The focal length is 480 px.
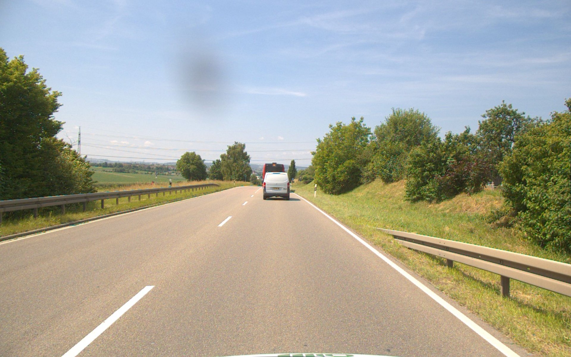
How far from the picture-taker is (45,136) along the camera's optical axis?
837 inches

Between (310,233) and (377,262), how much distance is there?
4.65 m

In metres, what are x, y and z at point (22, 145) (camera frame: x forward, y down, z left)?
(19.47, -1.18, 10.86)

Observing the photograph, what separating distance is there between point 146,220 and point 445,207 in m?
12.1

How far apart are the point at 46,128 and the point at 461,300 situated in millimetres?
20393

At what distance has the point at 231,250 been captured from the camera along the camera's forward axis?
9887mm

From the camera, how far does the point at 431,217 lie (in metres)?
18.2

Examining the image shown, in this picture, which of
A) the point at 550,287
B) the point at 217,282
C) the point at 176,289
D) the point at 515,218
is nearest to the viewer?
the point at 550,287

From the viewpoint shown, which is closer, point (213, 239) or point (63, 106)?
point (213, 239)

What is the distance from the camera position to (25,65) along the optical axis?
18.2 meters

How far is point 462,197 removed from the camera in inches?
809

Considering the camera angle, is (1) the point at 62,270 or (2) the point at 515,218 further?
(2) the point at 515,218

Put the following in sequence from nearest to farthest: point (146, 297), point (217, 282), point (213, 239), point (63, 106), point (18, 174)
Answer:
point (146, 297)
point (217, 282)
point (213, 239)
point (18, 174)
point (63, 106)

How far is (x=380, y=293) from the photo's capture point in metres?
6.42

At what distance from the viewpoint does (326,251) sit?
9.97 meters

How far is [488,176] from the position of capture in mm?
19762

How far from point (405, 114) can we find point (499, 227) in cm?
3806

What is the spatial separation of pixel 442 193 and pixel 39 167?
17.9 metres

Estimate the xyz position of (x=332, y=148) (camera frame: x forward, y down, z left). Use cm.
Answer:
(4993, -271, -437)

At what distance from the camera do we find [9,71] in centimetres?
1756

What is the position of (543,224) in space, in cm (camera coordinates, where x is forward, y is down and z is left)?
(1258, 123, -664)

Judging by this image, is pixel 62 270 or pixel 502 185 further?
pixel 502 185

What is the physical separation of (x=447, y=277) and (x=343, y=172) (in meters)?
42.4
